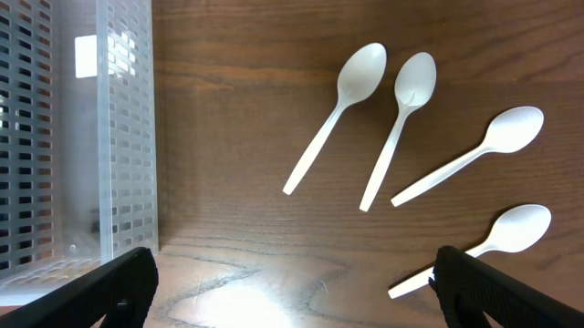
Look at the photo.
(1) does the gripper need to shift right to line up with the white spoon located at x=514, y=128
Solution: yes
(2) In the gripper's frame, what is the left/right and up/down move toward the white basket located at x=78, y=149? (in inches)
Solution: Move 8.6 inches to the left and 1.6 inches down.
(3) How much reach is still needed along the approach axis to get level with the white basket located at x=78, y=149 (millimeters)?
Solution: 205 millimeters ahead.
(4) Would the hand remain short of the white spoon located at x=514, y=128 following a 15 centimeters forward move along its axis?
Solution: yes
